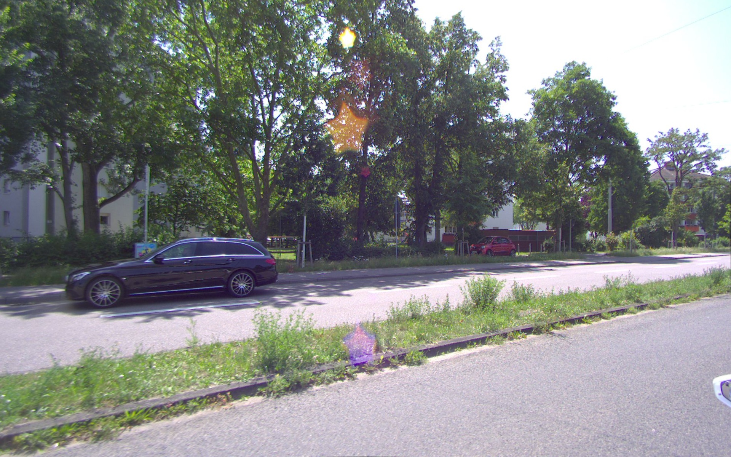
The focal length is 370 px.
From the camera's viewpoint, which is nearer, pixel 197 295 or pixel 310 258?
pixel 197 295

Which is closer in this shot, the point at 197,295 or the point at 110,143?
the point at 197,295

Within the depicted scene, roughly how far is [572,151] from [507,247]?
33.9 feet

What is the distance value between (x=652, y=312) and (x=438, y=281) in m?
5.70

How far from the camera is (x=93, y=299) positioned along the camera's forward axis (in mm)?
8921

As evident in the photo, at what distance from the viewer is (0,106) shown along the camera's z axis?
10.1 metres

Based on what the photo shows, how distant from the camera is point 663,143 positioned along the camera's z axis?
51.6 m

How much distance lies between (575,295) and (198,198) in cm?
3386

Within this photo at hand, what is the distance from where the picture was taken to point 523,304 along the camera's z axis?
7028 millimetres

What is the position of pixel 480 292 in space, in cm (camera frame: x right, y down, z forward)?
(211, 110, 702)

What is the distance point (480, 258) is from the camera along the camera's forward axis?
2166 centimetres

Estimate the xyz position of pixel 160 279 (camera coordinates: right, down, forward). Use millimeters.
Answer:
(-4679, 1043, 8427)

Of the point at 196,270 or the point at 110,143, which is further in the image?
the point at 110,143

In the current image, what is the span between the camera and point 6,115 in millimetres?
10534

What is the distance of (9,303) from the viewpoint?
27.2 feet

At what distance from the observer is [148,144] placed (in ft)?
55.7

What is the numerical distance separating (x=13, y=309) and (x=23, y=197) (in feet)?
113

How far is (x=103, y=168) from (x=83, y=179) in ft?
28.3

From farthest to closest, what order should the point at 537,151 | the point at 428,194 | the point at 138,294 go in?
the point at 537,151 > the point at 428,194 > the point at 138,294

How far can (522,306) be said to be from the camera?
6914 millimetres

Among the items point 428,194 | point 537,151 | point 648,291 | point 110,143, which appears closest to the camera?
point 648,291

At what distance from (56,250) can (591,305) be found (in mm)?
18371

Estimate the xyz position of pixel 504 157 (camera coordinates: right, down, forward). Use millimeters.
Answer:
(9858, -5132, 27072)
